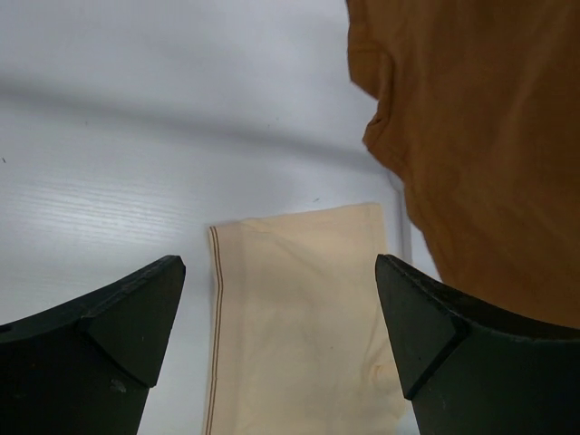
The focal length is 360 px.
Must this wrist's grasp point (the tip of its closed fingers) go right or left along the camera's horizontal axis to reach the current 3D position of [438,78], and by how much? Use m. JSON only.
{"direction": "right", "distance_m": 0.088}

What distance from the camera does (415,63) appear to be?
220mm

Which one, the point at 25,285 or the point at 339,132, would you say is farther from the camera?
the point at 339,132

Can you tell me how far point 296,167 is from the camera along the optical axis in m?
0.40

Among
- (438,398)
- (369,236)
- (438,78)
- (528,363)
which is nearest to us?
(528,363)

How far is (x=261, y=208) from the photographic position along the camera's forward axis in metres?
0.39

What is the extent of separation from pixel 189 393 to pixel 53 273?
6.92 inches

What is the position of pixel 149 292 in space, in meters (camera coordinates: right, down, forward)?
(-0.048, 0.023, 0.117)

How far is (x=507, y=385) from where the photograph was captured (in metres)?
0.06

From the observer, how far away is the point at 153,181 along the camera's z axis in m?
0.36

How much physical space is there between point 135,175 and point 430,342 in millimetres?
333

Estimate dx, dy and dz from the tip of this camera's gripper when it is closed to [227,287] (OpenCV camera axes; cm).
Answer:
(-6.3, 5.2, 22.4)

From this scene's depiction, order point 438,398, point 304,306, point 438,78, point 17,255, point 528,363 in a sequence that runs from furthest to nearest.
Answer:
1. point 304,306
2. point 17,255
3. point 438,78
4. point 438,398
5. point 528,363

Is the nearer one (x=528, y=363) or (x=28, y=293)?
(x=528, y=363)

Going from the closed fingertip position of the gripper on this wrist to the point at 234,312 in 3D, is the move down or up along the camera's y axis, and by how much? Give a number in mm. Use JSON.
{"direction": "down", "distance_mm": 78}

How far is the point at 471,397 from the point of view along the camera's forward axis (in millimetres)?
73

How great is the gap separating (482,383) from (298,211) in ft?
1.11

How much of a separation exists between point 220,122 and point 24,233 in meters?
0.21

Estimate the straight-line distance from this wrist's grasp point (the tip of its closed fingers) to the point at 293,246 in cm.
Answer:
24.9

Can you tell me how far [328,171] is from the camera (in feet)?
1.36

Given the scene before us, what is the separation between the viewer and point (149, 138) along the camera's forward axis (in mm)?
358

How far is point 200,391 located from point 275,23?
1.352 ft

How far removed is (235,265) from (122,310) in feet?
0.92

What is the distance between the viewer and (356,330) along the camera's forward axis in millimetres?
416

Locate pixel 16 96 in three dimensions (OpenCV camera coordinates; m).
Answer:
(-0.256, -0.117, 0.325)

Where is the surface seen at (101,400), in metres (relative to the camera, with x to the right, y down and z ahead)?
(-0.048, 0.044, 0.088)

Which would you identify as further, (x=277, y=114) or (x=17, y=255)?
(x=277, y=114)
